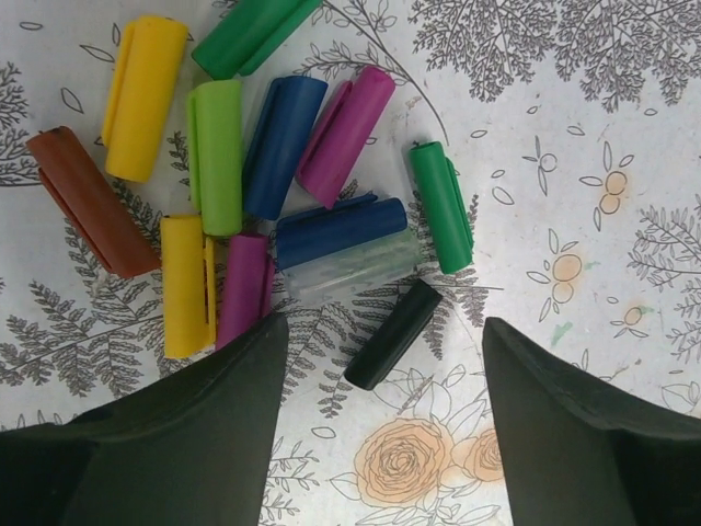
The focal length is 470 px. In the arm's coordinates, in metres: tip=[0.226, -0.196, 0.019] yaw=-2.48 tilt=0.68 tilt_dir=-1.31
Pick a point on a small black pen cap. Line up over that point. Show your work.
Small black pen cap: pixel (394, 336)
Spot straight below the gripper: (379, 315)
Error right in the image ≈ 0.004 m
Error up in the image ≈ -0.007 m
Image right, in the arm's axes = (cos(yaw), sin(yaw)) = (cos(-2.48), sin(-2.48)) = (-0.789, -0.614)
Image up, in the arm's axes = (-sin(yaw), cos(yaw)) = (0.614, -0.789)
Move = error right · image right + error up · image up = 0.004 · (-0.789, -0.614) + (-0.007) · (0.614, -0.789) = (-0.007, 0.003) m
New position = tip + move = (0.226, -0.196) + (-0.007, 0.003) = (0.219, -0.193) m
Length of the move = √((-0.007)² + 0.003²) = 0.008 m
Lined up before the move (within 0.02 m)? 0.008 < 0.02, so yes
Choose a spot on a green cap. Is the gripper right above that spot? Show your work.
Green cap: pixel (433, 169)
Spot straight below the gripper: (379, 315)
Error right in the image ≈ 0.015 m
Error up in the image ≈ 0.048 m
Image right, in the arm's axes = (cos(yaw), sin(yaw)) = (cos(-2.48), sin(-2.48)) = (-0.789, -0.614)
Image up, in the arm's axes = (-sin(yaw), cos(yaw)) = (0.614, -0.789)
Move = error right · image right + error up · image up = 0.015 · (-0.789, -0.614) + 0.048 · (0.614, -0.789) = (0.018, -0.047) m
New position = tip + move = (0.226, -0.196) + (0.018, -0.047) = (0.244, -0.243) m
Length of the move = √(0.018² + (-0.047)²) = 0.050 m
Lined up (within 0.02 m)? 0.050 ≥ 0.02, so no
